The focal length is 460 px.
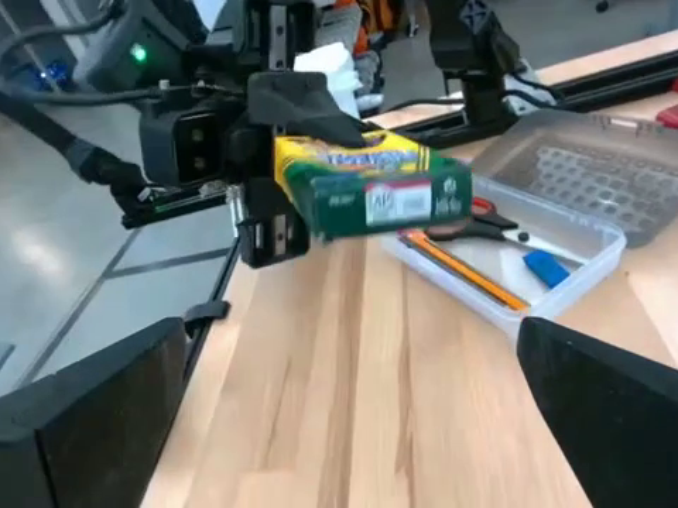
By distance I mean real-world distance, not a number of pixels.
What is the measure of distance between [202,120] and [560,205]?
33.4 cm

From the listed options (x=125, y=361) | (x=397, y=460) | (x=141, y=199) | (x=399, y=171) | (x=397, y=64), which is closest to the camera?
(x=125, y=361)

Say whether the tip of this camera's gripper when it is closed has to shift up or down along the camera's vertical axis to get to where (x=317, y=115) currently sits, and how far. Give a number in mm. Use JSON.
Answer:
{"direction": "up", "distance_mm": 102}

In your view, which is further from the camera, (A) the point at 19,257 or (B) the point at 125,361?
(A) the point at 19,257

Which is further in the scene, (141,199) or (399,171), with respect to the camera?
(141,199)

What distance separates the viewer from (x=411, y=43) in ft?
12.258

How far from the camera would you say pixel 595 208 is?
455 millimetres

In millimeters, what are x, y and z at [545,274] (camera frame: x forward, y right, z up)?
(414, 181, -18)

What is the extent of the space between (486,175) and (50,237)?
10.652 ft

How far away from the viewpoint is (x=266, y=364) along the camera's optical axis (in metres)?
0.450

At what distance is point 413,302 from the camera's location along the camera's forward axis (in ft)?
1.489

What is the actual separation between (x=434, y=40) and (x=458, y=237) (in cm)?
26.5

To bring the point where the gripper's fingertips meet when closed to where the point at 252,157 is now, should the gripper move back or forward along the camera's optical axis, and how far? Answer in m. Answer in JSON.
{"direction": "forward", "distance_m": 0.196}

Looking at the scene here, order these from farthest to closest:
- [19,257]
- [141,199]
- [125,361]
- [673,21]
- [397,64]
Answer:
[397,64] → [19,257] → [673,21] → [141,199] → [125,361]

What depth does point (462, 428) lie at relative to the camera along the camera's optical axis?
0.342 metres

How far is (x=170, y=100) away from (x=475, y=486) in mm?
326

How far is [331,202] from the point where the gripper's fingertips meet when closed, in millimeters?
88

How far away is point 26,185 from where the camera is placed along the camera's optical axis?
4022 mm

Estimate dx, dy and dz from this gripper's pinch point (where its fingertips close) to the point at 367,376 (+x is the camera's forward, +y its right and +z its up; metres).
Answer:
(0.294, 0.022, -0.088)

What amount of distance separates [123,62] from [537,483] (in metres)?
0.392

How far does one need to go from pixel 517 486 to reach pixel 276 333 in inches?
10.36

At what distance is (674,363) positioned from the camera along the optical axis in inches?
13.14

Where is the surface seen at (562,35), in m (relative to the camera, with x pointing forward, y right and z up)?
(2.889, 1.366, 1.340)

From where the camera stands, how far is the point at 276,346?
1.524 feet

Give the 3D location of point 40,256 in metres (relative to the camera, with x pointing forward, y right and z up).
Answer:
(2.817, -1.945, -0.013)

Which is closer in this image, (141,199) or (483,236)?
(483,236)

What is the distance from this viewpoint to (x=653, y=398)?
0.239 feet
